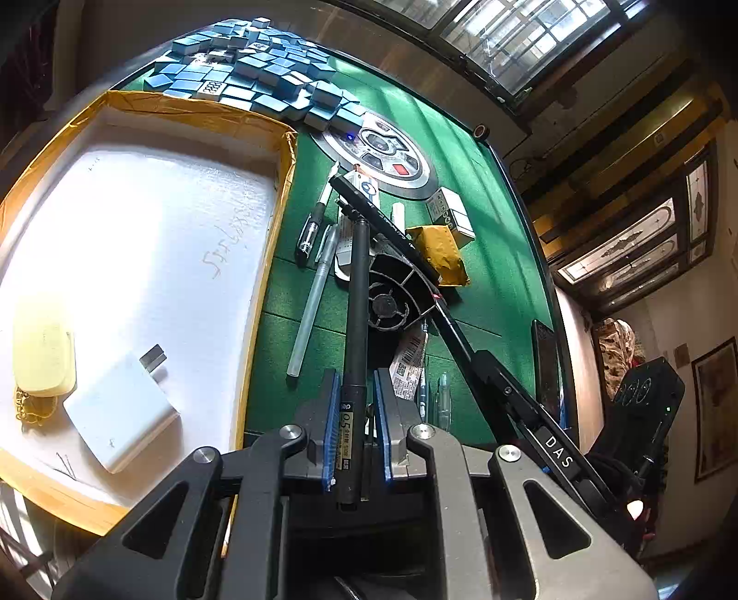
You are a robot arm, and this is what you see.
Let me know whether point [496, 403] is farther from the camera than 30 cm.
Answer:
nope
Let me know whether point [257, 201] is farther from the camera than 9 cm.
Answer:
yep
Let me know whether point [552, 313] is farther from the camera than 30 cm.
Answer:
yep
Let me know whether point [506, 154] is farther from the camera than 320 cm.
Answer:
nope
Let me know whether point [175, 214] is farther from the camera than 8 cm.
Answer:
yep
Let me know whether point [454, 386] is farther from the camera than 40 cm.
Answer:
nope
